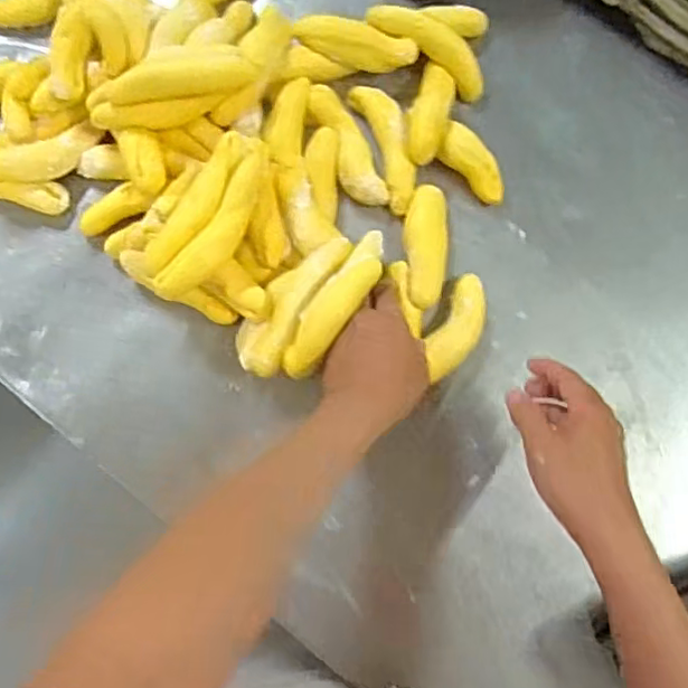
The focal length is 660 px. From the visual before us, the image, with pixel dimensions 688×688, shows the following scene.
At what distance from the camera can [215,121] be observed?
2.090ft

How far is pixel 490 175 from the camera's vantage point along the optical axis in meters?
0.635

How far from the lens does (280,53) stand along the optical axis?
0.633m

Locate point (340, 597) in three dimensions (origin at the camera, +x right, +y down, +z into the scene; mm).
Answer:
(-3, 220, 571)

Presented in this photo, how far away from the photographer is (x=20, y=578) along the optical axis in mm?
1342

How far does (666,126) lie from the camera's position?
67.6cm

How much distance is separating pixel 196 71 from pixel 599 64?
0.420m

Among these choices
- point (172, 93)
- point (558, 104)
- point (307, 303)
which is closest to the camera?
point (307, 303)

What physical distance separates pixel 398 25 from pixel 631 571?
0.525m

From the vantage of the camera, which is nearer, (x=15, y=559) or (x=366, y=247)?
(x=366, y=247)

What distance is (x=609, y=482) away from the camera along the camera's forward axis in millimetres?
434

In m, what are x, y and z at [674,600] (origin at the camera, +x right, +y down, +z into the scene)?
(0.198, 0.154, 0.397)

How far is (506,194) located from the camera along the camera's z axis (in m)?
0.656

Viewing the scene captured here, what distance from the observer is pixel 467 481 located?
592 mm

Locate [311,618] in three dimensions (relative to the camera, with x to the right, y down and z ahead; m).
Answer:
(-0.028, 0.233, 0.562)

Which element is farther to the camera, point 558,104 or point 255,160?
point 558,104

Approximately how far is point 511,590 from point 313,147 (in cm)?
44.0

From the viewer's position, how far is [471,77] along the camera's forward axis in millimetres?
661

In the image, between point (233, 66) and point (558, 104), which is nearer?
point (233, 66)

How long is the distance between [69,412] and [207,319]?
0.149 m

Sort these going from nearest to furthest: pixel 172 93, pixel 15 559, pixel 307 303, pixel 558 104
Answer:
pixel 307 303 < pixel 172 93 < pixel 558 104 < pixel 15 559

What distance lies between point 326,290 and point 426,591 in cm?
27.6

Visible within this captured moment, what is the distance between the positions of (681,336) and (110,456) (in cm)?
54.0
